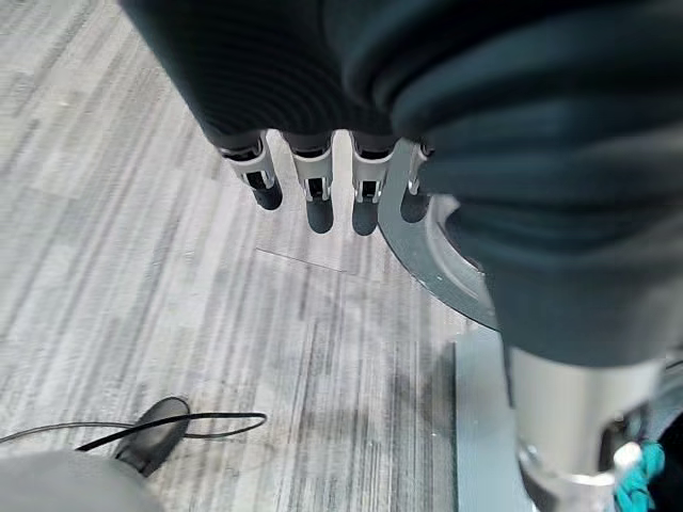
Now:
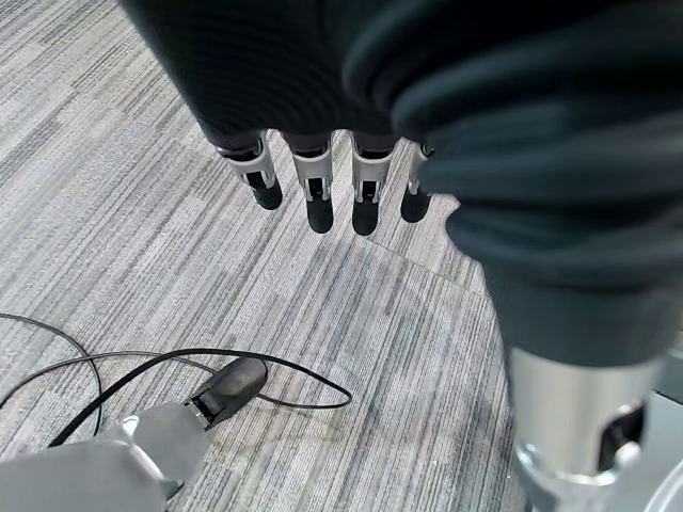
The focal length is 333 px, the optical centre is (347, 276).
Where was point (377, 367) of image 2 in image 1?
[302, 373]
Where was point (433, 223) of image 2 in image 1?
hidden
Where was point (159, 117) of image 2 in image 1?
[1, 162]
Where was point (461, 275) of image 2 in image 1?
[361, 268]
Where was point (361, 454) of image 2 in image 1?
[302, 459]
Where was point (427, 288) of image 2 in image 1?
[333, 286]
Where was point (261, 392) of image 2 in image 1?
[188, 431]
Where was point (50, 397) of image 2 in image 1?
out of view
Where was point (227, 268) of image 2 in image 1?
[119, 314]
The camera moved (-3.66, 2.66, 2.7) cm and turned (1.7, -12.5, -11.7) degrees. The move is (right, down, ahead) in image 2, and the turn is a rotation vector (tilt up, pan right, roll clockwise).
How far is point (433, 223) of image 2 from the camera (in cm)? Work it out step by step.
Match in image 1: hidden, so can't triangulate
Estimated depth: about 67.4 cm
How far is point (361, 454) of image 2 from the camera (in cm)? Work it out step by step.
Match in image 1: (302, 459)
Lens distortion: small
Corrected for the turn = (302, 459) rotated by (-1.7, 12.5, 11.7) degrees = (337, 463)
Shift in x = 337 - 361 = -24 px
Pixels from centre = 337 - 347 = -10 px
Depth = (focal length * move right - pixels from centre * move ahead) / shift = (333 * (-3.66) - (-10) * 2.7) / (-24) = (-1218.78 - (-27)) / (-24) = -1191.78 / (-24) = 49.7 cm
